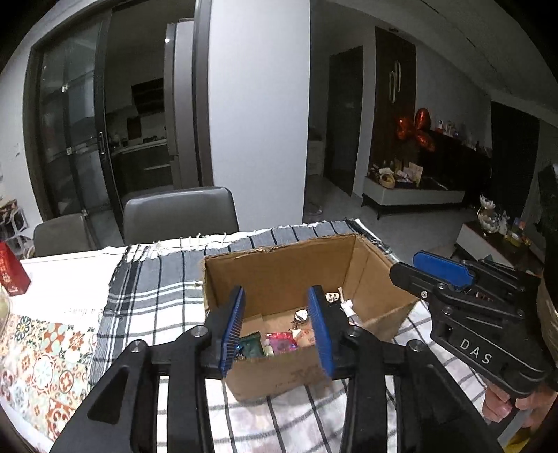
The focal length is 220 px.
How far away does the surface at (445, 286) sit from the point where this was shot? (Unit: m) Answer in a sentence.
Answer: The camera sees the surface at (445, 286) at a depth of 0.099 m.
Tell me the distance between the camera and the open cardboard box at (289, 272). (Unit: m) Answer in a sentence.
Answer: Along the camera's viewing axis, the open cardboard box at (289, 272) is 0.312 m out.
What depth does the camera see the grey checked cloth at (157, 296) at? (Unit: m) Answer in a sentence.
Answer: The camera depth at the grey checked cloth at (157, 296) is 0.385 m.
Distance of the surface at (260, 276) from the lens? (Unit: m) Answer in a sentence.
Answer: In this image, the depth of the surface at (260, 276) is roughly 0.298 m.
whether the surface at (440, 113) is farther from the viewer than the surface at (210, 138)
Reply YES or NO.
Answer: YES
